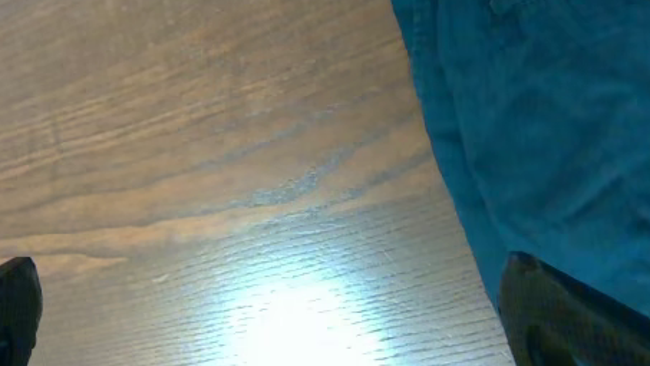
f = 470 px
The separation between the fingertips and the navy blue shorts at (571, 82) measures 21.3 cm.
